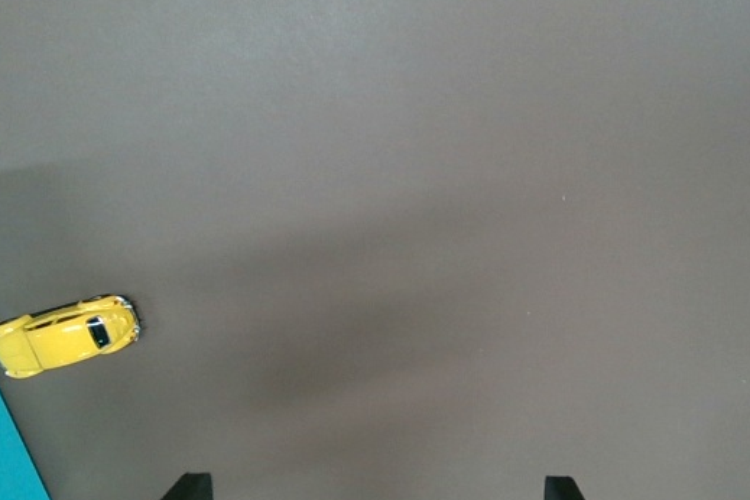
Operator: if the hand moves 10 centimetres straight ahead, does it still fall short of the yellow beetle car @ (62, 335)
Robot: yes
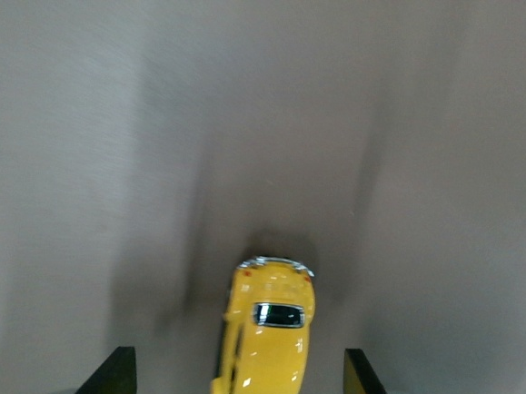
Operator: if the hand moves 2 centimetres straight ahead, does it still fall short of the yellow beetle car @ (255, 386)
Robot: no
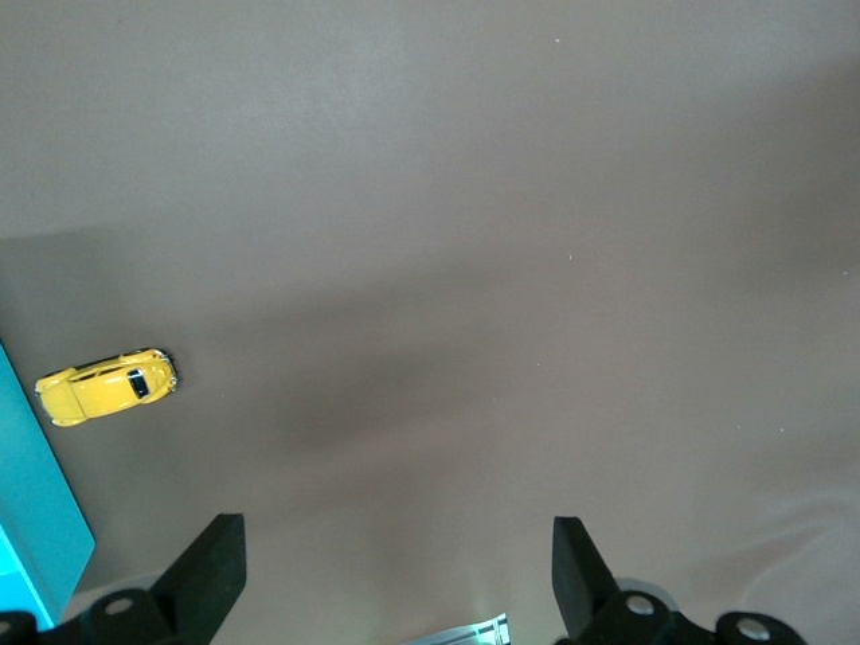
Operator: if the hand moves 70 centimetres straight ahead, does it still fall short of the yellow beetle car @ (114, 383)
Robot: no
